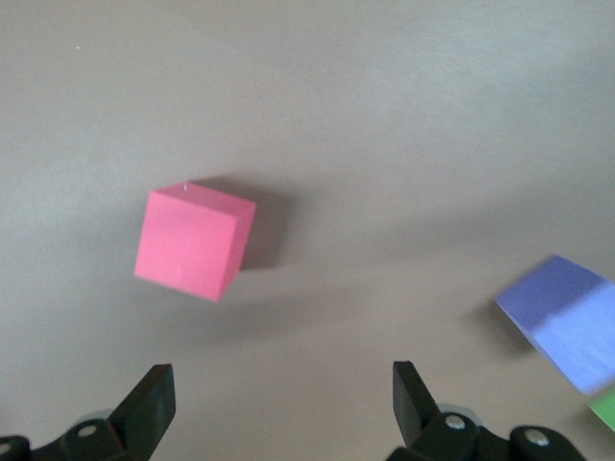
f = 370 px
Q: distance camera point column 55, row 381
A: Around 13.5 inches.
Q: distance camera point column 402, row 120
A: Around 10.6 inches.
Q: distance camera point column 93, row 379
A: Around 13.4 inches.
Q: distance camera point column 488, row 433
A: Around 4.2 inches.
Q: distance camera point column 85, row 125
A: Around 11.2 inches.
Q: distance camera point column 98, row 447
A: Around 3.8 inches.
